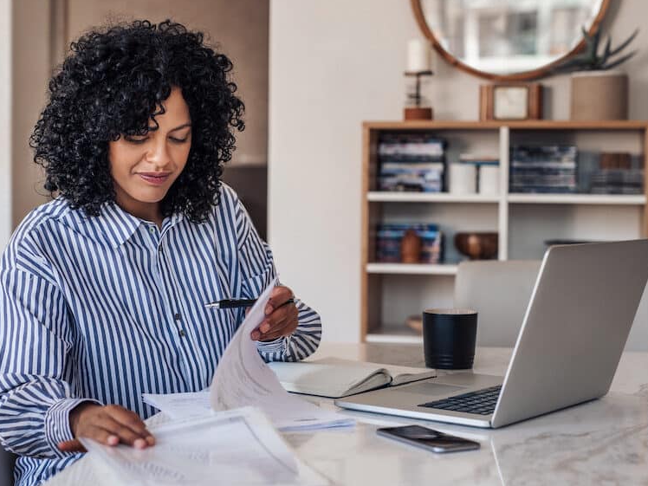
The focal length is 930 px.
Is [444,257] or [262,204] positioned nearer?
[444,257]

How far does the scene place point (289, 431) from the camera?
107 centimetres

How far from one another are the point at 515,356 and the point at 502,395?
54 mm

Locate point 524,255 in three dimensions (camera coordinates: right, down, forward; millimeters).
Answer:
(721, 47, 3384)

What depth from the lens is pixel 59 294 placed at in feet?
4.16

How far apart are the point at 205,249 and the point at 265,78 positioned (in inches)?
120

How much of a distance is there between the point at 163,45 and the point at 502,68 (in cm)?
211

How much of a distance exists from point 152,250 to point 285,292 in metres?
0.24

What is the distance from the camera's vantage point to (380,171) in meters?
3.23

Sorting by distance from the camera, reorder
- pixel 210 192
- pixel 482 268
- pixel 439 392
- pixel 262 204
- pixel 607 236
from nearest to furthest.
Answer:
pixel 439 392, pixel 210 192, pixel 482 268, pixel 607 236, pixel 262 204

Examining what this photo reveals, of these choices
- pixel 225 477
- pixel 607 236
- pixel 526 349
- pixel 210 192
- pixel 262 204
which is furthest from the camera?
pixel 262 204

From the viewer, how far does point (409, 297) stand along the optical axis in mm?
3455

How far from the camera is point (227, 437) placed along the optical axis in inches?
37.2

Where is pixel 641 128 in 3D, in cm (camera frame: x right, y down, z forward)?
(106, -38, 315)

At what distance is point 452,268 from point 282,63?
103 cm

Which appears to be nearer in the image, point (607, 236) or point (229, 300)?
point (229, 300)

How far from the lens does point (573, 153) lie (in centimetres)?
312

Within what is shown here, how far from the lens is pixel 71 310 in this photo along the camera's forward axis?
129 centimetres

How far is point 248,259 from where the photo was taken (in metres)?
1.63

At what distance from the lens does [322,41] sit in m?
3.47

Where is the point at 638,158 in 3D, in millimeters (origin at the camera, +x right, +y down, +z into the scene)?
(1094, -293, 3294)

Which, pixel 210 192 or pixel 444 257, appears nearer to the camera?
pixel 210 192

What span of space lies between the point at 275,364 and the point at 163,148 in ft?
1.28
